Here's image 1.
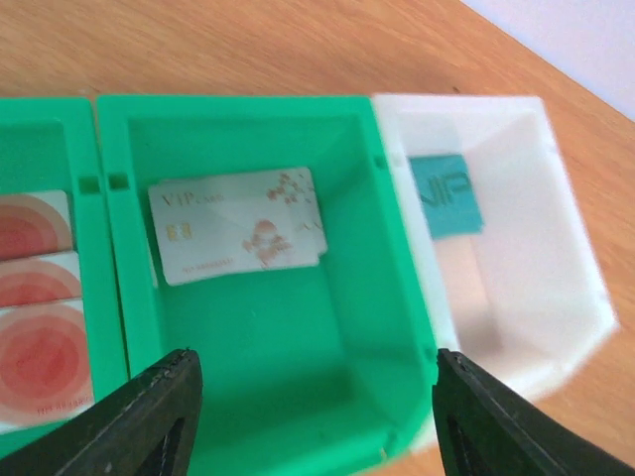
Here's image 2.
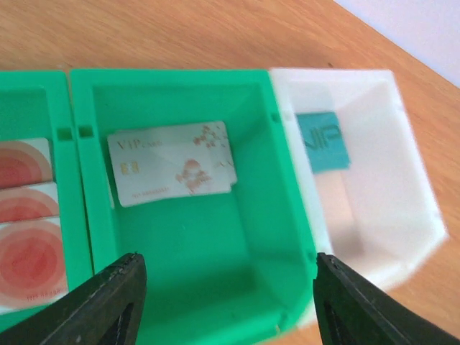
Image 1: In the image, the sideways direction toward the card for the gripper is left.
